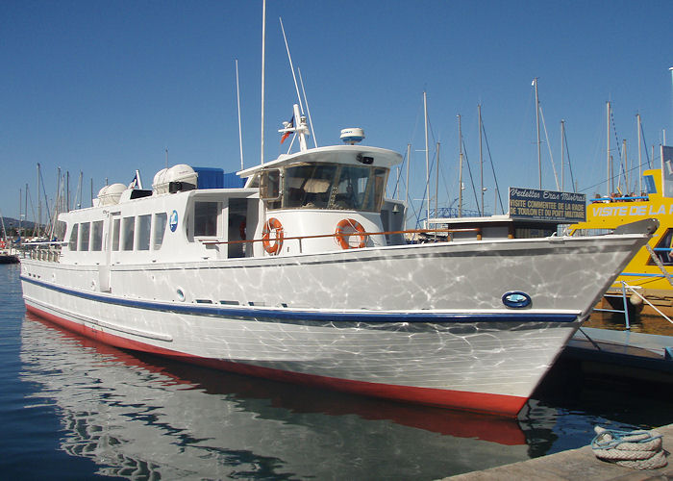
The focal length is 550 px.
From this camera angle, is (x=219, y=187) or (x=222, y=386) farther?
(x=219, y=187)

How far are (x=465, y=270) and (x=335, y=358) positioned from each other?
2357mm

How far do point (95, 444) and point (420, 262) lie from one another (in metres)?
4.66

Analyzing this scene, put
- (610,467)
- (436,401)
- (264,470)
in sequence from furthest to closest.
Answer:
(436,401) → (264,470) → (610,467)

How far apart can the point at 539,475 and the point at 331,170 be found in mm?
5813

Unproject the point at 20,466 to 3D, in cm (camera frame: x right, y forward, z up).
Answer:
(-355, 616, -254)

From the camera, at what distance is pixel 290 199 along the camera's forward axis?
924cm

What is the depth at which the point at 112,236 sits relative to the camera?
1275 centimetres

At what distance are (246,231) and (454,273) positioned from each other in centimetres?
480

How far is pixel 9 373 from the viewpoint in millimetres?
10273

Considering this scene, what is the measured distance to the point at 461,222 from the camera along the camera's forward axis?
19.5m

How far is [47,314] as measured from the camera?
16.5 m

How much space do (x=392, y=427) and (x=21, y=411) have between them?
5429mm

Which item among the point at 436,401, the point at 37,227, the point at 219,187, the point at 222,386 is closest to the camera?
the point at 436,401

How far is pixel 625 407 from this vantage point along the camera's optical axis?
27.5ft

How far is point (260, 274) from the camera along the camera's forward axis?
844 centimetres

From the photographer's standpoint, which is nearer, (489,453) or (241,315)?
(489,453)

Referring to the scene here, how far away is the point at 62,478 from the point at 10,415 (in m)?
2.65

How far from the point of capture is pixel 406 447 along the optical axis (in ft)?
21.3

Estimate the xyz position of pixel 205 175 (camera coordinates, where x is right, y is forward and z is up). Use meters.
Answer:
(-3.11, 12.99, 1.54)

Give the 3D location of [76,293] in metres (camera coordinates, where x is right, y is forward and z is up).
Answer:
(-6.58, 13.85, -1.35)

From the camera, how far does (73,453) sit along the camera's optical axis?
21.5ft
